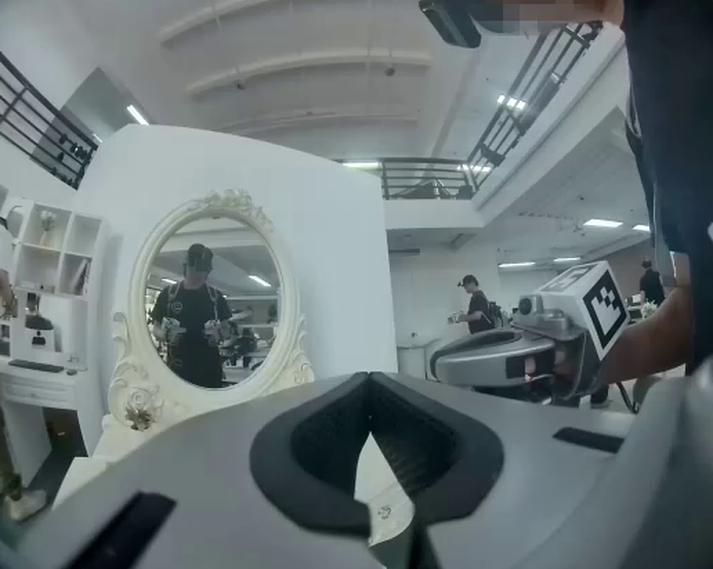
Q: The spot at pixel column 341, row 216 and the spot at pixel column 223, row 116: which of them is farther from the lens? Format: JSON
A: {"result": "spot at pixel column 223, row 116"}
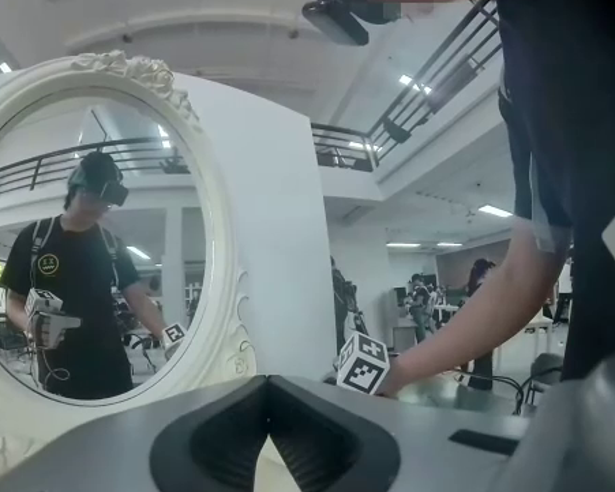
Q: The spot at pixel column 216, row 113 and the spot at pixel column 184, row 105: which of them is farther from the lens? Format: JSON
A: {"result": "spot at pixel column 216, row 113"}
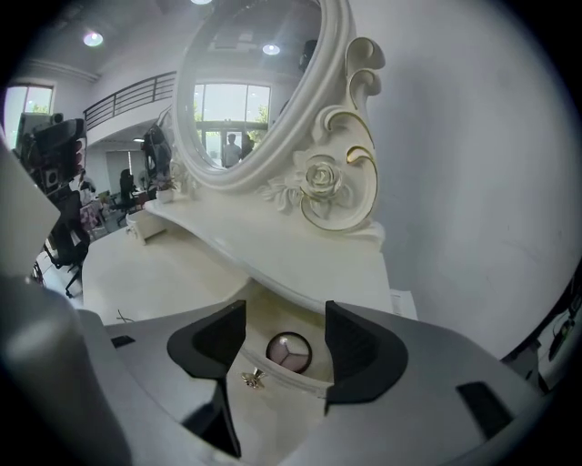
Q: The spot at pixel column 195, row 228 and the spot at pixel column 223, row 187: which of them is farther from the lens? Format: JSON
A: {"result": "spot at pixel column 223, row 187"}
